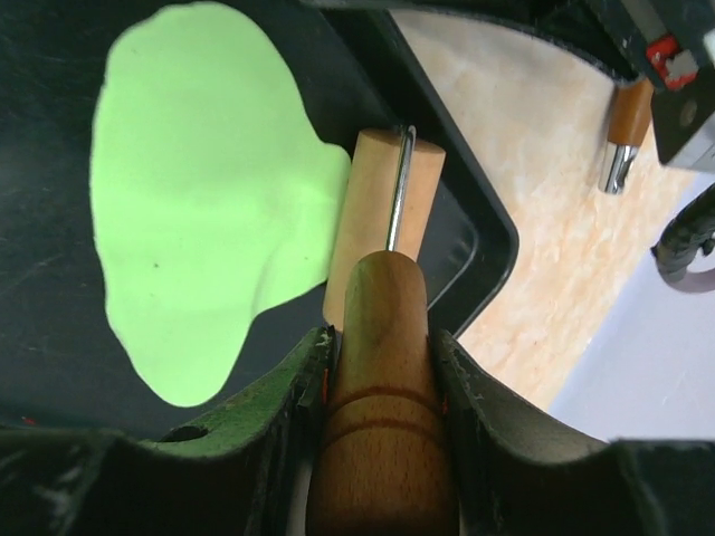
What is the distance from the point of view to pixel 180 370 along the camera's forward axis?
0.799 ft

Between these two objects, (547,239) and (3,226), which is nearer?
(3,226)

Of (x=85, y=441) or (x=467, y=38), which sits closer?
(x=85, y=441)

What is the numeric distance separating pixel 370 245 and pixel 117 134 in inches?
4.27

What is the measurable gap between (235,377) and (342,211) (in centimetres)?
10.9

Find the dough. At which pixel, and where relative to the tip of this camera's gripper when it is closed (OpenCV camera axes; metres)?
[201,201], offset (-0.071, -0.049, 0.054)

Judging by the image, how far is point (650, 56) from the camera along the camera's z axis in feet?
0.439

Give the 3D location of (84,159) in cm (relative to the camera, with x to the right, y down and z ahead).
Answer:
(-9.5, -3.8, 17.7)

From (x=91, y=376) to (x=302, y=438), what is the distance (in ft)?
0.548

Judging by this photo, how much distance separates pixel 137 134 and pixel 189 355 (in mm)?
110

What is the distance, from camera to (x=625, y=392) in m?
0.508

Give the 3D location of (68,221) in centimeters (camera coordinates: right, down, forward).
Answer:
(-10.5, -1.7, 18.4)

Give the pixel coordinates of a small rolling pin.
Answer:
(385,212)

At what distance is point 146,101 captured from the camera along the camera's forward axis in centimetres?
17.5

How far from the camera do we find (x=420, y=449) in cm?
9.2

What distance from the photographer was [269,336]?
26.5 cm

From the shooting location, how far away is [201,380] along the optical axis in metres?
0.253

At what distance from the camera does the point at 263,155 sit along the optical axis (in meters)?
0.206
